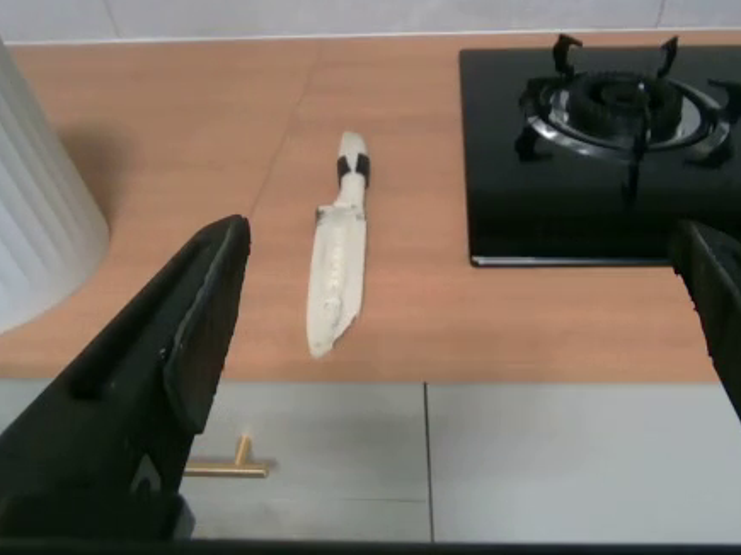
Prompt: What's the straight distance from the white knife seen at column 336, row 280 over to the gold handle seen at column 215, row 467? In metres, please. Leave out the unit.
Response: 0.212

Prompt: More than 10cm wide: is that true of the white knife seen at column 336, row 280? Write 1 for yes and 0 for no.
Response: 0

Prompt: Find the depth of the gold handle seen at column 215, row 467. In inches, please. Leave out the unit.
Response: 18.4

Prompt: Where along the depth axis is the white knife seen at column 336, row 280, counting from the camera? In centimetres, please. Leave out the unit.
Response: 39.1

